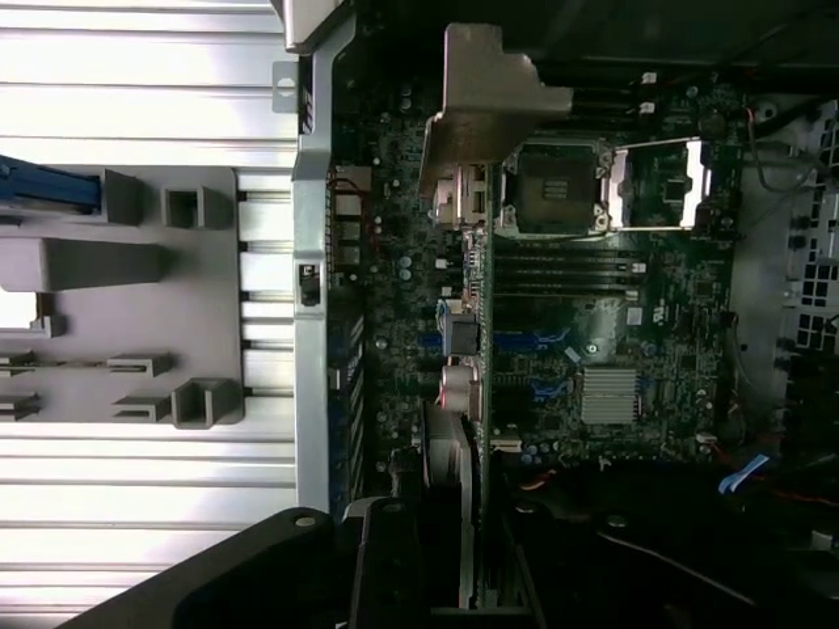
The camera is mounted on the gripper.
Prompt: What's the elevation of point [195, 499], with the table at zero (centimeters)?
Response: about 0.0 cm

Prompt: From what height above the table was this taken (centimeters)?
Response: about 41.5 cm

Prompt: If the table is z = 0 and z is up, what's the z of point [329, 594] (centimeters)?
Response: about 32.2 cm

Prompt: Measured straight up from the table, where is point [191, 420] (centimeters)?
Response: about 3.6 cm

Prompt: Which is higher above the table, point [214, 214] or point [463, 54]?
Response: point [463, 54]

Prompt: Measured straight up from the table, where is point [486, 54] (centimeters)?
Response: about 31.9 cm

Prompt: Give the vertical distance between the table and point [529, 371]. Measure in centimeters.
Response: about 1.5 cm

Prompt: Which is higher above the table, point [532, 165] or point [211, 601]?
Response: point [211, 601]

